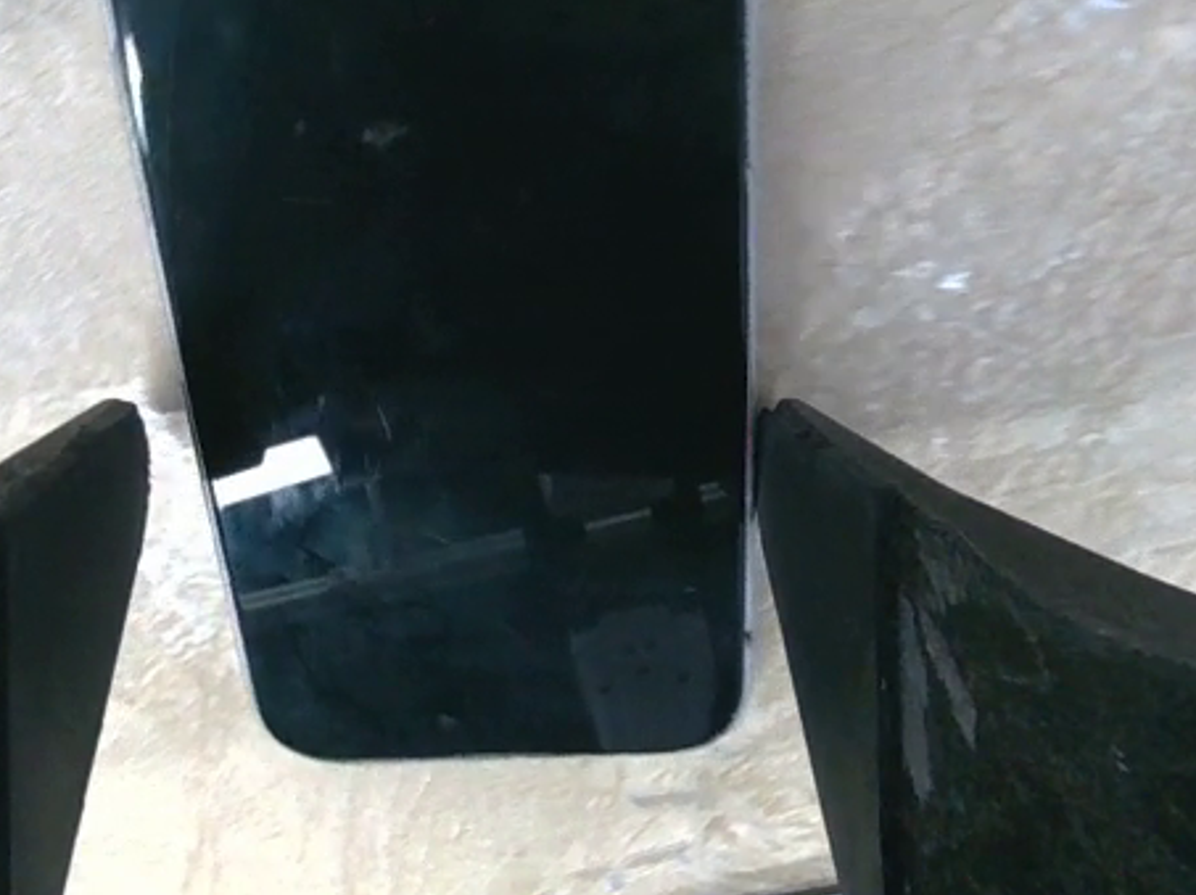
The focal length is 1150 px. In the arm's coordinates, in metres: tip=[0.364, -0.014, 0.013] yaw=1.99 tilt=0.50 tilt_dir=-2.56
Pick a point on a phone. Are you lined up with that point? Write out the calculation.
Phone: pixel (444, 180)
Going straight down, the gripper lands at: (450, 421)
Offset right in the picture ≈ 0.000 m
Offset up in the picture ≈ 0.033 m
Picture right, in the arm's axes = (cos(yaw), sin(yaw)) = (cos(1.99), sin(1.99)) = (-0.407, 0.913)
Picture up, in the arm's axes = (-sin(yaw), cos(yaw)) = (-0.913, -0.407)
Move = offset right × picture right + offset up × picture up = 0.000 × (-0.407, 0.913) + 0.033 × (-0.913, -0.407) = (-0.030, -0.013) m
Target = tip + move = (0.364, -0.014) + (-0.030, -0.013) = (0.334, -0.027) m
Length of the move = √((-0.030)² + (-0.013)²) = 0.033 m
Lined up (within 0.02 m)? 0.033 ≥ 0.02, so no
